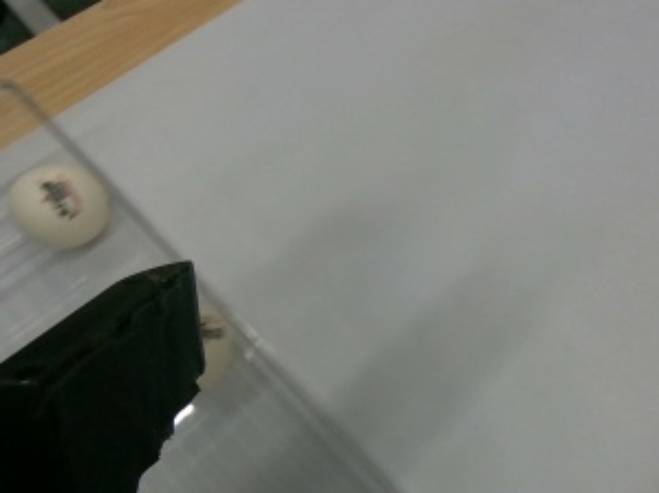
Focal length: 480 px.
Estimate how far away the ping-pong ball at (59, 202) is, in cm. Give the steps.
Real size ≈ 3.8 cm
Endpoints: (59, 166), (59, 247)
Size in pixels = 247 - 166 = 81 px
Distance = focal length × real size / size in pixels = 480 × 3.8 / 81 = 22.5 cm
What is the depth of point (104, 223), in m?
0.236
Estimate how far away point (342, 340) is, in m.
0.232
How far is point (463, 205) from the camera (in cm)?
26.4
